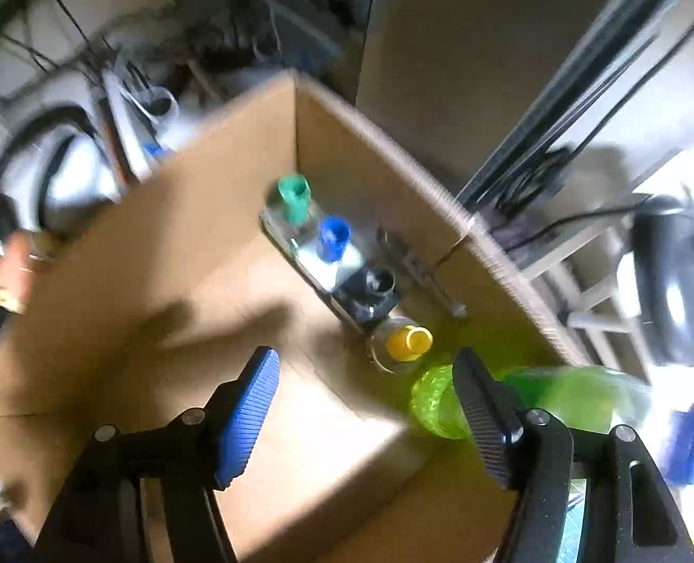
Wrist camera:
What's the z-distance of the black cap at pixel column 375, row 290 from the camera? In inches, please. ~9.8 in.
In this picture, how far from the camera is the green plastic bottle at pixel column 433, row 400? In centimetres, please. ~23.8 cm.
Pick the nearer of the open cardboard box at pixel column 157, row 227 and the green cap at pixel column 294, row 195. The open cardboard box.
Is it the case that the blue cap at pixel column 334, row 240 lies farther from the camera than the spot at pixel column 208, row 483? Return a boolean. True
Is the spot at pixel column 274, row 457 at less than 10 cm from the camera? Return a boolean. False
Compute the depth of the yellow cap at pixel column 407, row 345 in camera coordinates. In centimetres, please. ~20.5 cm.
